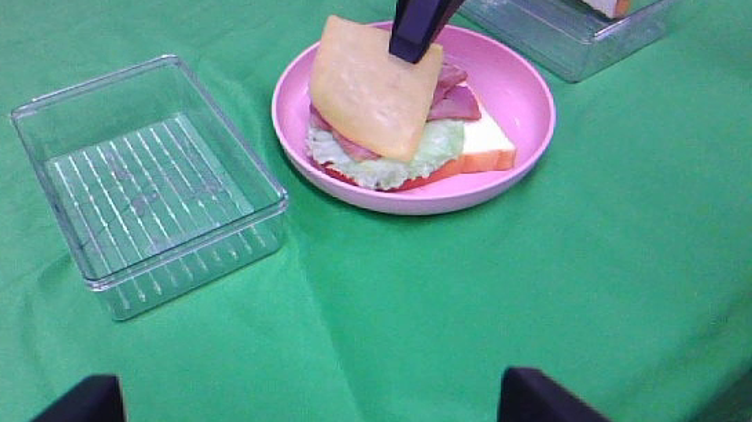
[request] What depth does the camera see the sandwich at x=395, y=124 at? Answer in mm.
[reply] It's 475 mm away.
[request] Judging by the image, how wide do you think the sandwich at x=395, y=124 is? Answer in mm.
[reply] 103 mm, roughly.
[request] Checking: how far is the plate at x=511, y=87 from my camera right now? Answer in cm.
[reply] 54.1 cm, roughly.
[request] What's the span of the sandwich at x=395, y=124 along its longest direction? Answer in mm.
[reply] That's around 153 mm.
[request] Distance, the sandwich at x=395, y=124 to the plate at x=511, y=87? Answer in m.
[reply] Roughly 0.127 m.
